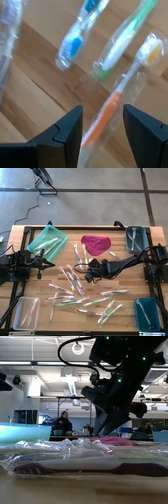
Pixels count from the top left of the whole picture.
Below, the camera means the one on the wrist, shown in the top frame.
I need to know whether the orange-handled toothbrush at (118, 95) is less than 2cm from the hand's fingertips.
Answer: No
